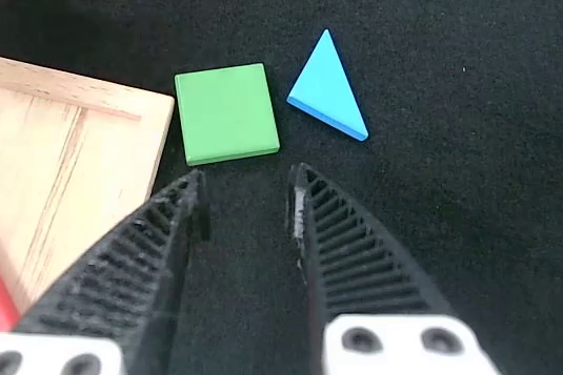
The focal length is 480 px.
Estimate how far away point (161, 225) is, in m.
0.109
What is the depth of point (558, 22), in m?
0.212
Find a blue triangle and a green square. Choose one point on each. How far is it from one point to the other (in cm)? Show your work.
Blue triangle: pixel (321, 92), depth ≈ 18.7 cm
Green square: pixel (227, 122), depth ≈ 18.0 cm
Offset across the image ≈ 3.8 cm
Depth offset = 18.7 - 18.0 = 0.7 cm
Distance = sqrt(offset across the image^2 + depth offset^2) = sqrt(3.8^2 + 0.7^2) = 3.9 cm
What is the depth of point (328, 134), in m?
0.190
